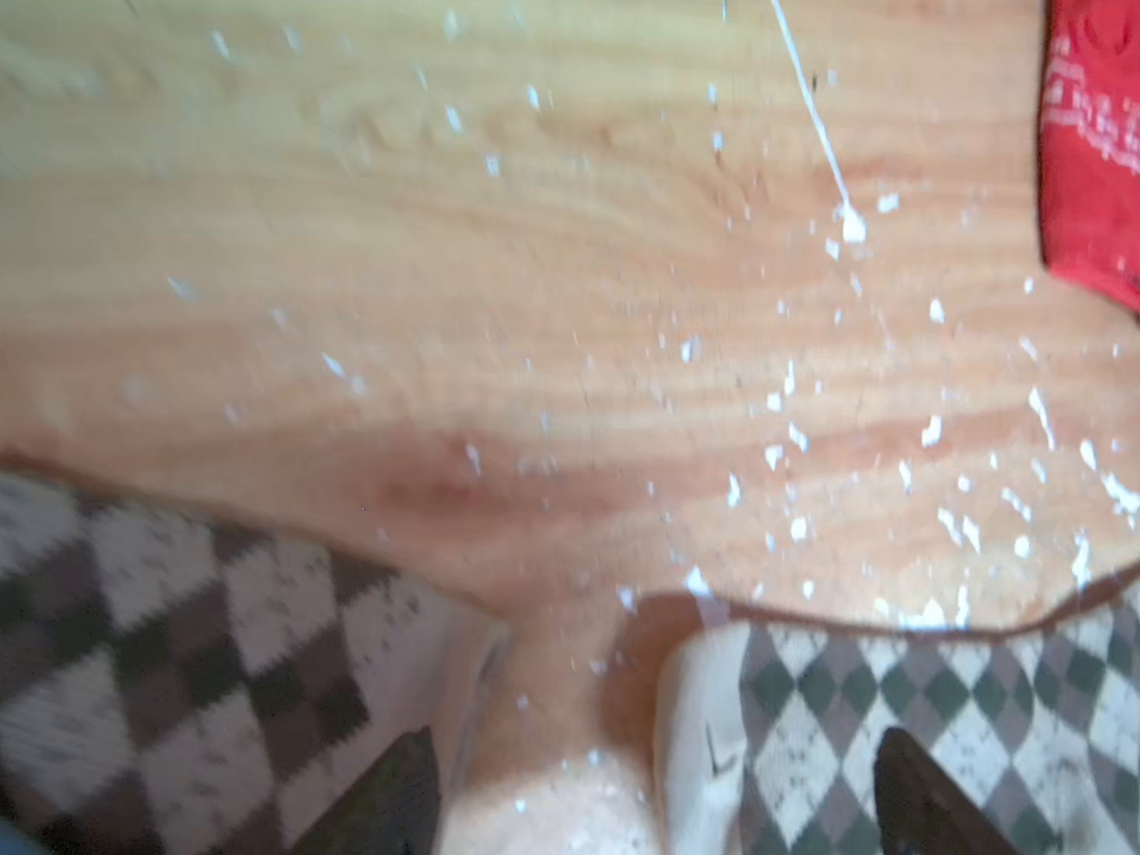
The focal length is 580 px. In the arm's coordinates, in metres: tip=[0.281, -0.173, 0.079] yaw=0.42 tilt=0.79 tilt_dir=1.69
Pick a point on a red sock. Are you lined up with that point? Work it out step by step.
Red sock: pixel (1122, 101)
Where the gripper would land if lowered straight down: (580, 703)
Error right in the picture: about 0.231 m
Error up in the picture: about 0.224 m
Picture right, in the arm's axes = (cos(yaw), sin(yaw)) = (cos(0.42), sin(0.42)) = (0.913, 0.408)
Picture up, in the arm's axes = (-sin(yaw), cos(yaw)) = (-0.408, 0.913)
Move = error right * picture right + error up * picture up = 0.231 * (0.913, 0.408) + 0.224 * (-0.408, 0.913) = (0.120, 0.299) m
Goal = tip + move = (0.281, -0.173) + (0.120, 0.299) = (0.401, 0.126) m
Length of the move = sqrt(0.120^2 + 0.299^2) = 0.322 m
Lined up (within 0.02 m)? 0.322 >= 0.02, so no
